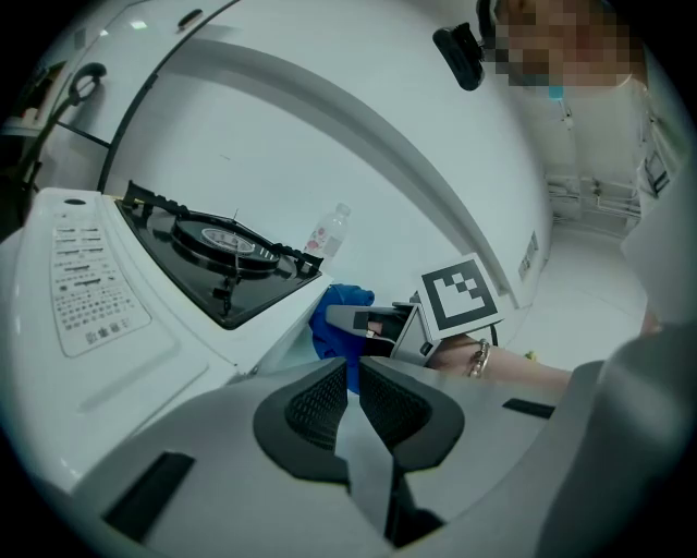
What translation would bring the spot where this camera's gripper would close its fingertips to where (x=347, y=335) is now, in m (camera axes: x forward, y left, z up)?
(0.087, 0.009, -0.019)

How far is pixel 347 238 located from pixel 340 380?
797mm

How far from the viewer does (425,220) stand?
928mm

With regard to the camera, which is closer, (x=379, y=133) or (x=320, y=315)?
(x=320, y=315)

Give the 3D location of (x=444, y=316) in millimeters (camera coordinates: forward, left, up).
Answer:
(119, -77, -32)

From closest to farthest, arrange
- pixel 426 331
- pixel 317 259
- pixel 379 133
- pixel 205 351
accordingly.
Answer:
pixel 205 351
pixel 426 331
pixel 317 259
pixel 379 133

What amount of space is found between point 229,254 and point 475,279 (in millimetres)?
215

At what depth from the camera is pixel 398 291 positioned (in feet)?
3.403

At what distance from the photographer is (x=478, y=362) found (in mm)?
115

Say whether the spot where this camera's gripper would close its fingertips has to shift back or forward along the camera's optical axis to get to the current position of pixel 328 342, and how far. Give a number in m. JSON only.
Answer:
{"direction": "forward", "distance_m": 0.094}

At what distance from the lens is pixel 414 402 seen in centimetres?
6.0

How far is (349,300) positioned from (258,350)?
15.3cm

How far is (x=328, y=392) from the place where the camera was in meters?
0.081

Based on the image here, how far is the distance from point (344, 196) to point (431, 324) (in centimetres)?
78.6

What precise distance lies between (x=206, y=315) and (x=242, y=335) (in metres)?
0.021

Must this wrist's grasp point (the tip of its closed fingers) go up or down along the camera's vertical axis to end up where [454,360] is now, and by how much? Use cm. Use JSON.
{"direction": "down", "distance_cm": 2.2}

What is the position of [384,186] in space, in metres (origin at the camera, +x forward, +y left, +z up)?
(0.799, -0.193, 0.481)

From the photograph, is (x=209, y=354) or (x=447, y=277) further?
(x=447, y=277)

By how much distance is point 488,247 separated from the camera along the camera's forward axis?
1031mm

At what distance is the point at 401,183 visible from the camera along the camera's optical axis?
2.671 ft

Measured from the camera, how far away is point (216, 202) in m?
0.609

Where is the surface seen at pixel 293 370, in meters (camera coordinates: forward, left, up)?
(0.085, 0.032, -0.054)

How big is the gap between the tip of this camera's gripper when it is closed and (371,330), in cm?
5.9

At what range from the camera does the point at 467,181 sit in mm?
762

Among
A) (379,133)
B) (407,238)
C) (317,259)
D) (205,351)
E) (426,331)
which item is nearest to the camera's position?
(205,351)

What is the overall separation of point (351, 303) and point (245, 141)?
2.888ft

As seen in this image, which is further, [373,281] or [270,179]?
[373,281]
